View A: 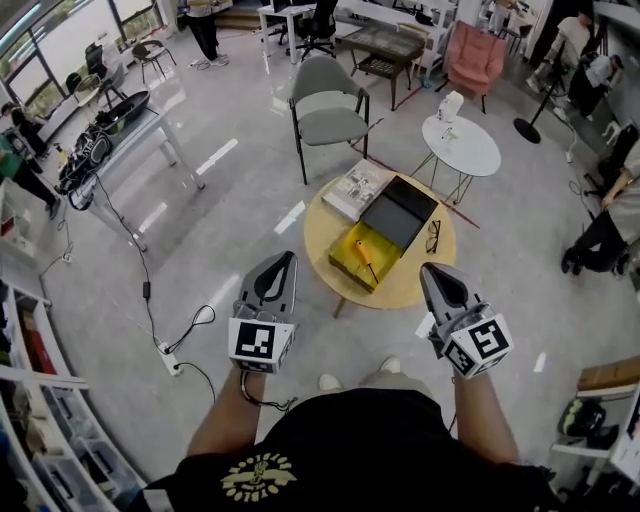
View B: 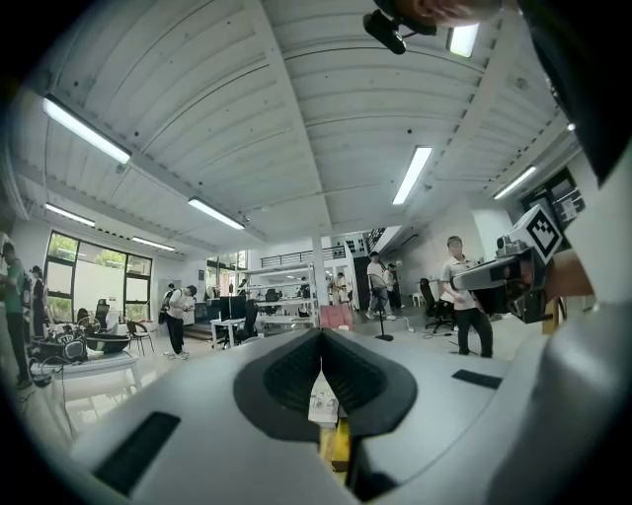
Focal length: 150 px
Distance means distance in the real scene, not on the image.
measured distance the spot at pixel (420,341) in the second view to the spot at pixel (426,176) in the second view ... 3.02 m
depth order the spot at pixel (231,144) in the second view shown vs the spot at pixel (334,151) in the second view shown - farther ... the spot at pixel (334,151) in the second view shown
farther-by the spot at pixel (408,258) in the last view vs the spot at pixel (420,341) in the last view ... 3.40 m
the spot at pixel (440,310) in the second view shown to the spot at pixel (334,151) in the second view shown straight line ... 3.57 m
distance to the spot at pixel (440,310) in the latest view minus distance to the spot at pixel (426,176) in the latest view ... 0.39 m
